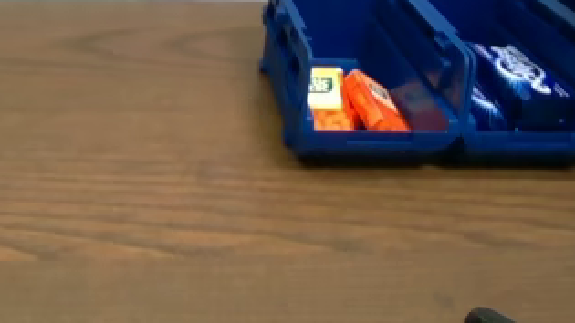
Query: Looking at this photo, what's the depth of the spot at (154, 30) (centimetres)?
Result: 53.3 centimetres
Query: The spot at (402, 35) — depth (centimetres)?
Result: 44.8 centimetres
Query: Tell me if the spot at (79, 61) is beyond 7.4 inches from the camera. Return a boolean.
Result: true
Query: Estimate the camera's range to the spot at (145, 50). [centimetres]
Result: 50.2 centimetres
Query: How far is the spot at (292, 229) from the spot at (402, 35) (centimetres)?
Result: 17.8 centimetres
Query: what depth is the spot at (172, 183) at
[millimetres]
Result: 368 millimetres
